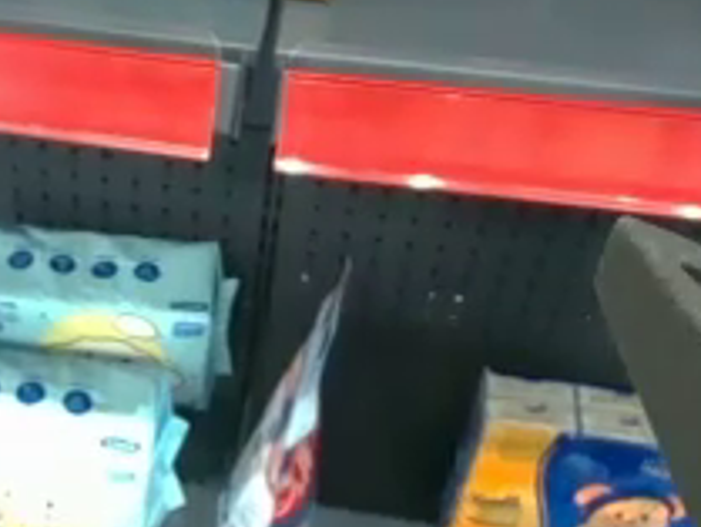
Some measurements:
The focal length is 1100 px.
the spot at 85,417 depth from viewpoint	668 mm
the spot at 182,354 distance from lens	762 mm
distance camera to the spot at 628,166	447 mm
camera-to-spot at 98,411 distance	675 mm
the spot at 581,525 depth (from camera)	733 mm
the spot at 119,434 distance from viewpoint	667 mm
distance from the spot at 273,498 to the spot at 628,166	307 mm
